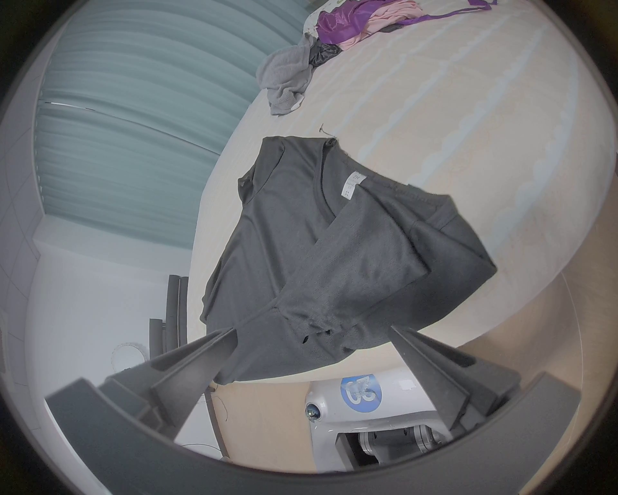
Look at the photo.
### Can you tell how far pixel 228,197 is from the camera in millimetres? Digits only.
539

### Need depth of pixel 351,308 from the camera. Measure in millimetres. Digits only.
135

### Check: pixel 264,259 nearer than 200 millimetres to camera?
No.

### closer to camera: pixel 189,138 or pixel 416,174?
pixel 416,174

### distance camera pixel 328,369
Measure in millimetres. Digits only.
161

### What's the 3D distance pixel 328,369 to pixel 264,259 in millimetres? Digits only.
187

### How far is pixel 346,190 from me, looking through this camera in millimetres? Digits only.
179

### how far pixel 228,197 from pixel 351,308
Measure in millimetres. Digits only.
563

